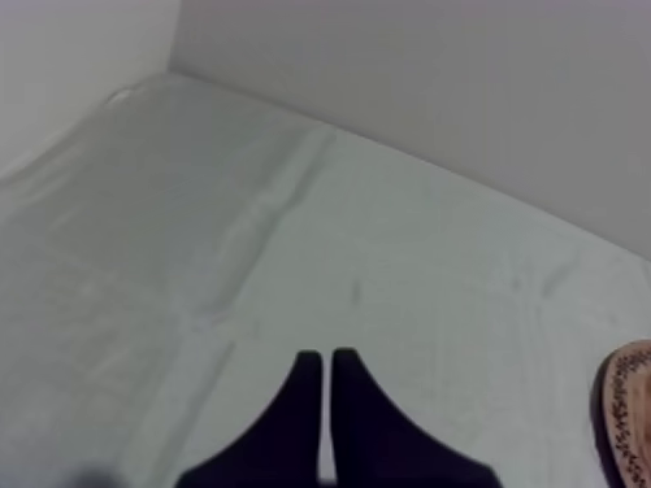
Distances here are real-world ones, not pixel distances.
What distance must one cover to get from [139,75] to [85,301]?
1.255ft

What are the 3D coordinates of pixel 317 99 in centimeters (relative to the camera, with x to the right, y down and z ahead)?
(-1.0, -18.5, 62.3)

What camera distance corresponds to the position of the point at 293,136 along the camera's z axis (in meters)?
0.584

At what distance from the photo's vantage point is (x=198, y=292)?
37.0 centimetres

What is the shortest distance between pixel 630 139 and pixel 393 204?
327 mm

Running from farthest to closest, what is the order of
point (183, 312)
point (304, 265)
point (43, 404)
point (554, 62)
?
point (554, 62) → point (304, 265) → point (183, 312) → point (43, 404)

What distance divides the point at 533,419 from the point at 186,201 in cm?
35.1

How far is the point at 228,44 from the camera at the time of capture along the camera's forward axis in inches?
24.30

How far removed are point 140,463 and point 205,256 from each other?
0.188 meters

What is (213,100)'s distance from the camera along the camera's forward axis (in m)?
0.612

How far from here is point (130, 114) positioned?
544 millimetres

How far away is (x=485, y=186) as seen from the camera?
61.9 centimetres

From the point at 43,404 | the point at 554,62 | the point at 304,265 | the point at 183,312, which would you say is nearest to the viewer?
the point at 43,404

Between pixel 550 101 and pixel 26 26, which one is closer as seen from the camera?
pixel 26 26

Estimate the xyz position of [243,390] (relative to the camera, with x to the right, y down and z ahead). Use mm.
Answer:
(-52, 94, 312)

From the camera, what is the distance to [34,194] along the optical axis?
40.7 cm

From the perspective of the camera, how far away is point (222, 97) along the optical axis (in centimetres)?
62.1

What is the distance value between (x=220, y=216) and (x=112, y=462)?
248 mm

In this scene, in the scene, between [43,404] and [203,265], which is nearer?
[43,404]

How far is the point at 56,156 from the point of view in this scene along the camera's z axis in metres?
0.454

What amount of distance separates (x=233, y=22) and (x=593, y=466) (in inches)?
24.75

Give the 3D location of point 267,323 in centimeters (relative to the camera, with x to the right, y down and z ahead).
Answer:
(-4.2, 5.8, 36.2)
